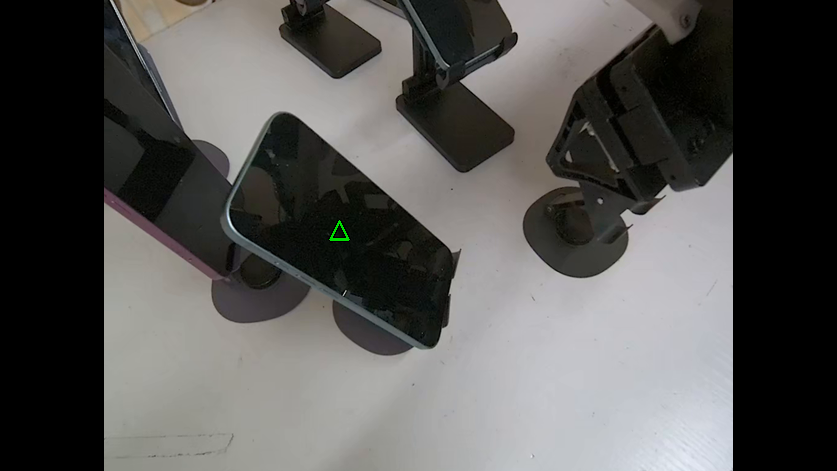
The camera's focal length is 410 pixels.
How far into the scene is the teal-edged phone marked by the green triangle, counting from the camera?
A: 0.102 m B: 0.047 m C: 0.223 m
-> C
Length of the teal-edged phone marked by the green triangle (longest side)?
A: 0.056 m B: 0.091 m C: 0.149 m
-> C
